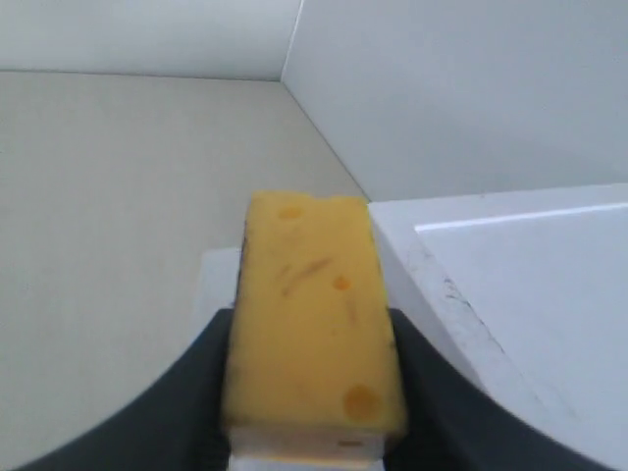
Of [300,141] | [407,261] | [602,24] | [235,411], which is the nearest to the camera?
[235,411]

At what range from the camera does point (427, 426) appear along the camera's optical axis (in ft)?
0.241

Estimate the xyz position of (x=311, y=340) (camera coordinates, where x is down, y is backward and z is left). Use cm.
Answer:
(2.4, -9.1, 0.0)

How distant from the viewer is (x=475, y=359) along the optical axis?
0.605 ft

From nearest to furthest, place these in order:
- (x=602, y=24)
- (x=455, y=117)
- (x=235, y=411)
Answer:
(x=235, y=411) → (x=602, y=24) → (x=455, y=117)

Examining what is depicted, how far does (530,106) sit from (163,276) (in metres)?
0.372

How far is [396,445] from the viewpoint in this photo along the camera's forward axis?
0.064 meters

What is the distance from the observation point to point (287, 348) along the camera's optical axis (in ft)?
0.304

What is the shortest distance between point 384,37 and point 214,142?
0.258 m

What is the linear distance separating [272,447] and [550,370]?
0.550ft

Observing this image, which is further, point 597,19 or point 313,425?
point 597,19

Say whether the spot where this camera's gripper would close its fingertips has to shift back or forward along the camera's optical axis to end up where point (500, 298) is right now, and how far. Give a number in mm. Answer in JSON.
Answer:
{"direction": "forward", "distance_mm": 98}

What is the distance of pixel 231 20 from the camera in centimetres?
74.4

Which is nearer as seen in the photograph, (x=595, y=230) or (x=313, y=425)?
(x=313, y=425)

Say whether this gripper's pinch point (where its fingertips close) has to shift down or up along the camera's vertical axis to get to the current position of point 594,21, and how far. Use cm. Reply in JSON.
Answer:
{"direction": "up", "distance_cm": 18.2}

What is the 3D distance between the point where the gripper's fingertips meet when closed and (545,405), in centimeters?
10.8

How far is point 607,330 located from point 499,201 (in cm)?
8.6

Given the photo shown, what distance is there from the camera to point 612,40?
1.205ft

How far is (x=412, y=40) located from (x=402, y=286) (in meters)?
0.411

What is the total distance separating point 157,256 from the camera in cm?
48.1

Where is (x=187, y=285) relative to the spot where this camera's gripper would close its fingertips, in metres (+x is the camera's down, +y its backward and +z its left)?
(0.036, -0.344, 0.119)

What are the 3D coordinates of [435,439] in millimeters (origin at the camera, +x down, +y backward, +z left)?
(31, -68, -17)

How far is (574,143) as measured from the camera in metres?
0.403

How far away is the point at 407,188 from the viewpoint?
1.939 ft

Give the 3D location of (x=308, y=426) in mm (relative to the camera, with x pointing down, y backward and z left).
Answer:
(34, -77, 1)

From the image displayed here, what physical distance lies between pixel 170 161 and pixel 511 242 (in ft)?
1.481

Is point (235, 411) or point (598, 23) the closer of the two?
point (235, 411)
